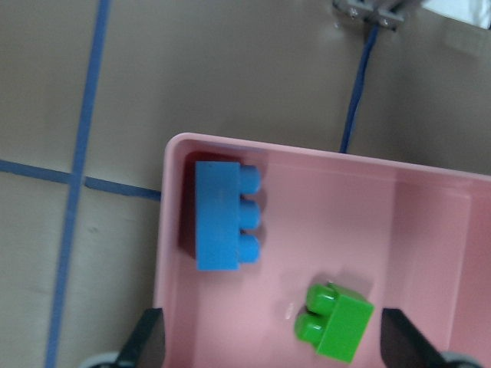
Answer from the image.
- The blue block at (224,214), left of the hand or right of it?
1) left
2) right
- 1)
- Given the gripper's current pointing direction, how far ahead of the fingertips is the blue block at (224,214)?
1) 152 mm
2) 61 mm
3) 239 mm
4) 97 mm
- 1)
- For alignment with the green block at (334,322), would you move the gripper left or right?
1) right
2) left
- 1)
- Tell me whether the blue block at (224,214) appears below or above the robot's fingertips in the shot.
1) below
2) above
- 2)
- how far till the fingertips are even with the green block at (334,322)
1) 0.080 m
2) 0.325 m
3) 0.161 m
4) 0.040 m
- 3)
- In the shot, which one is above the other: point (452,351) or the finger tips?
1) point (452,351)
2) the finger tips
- 2)
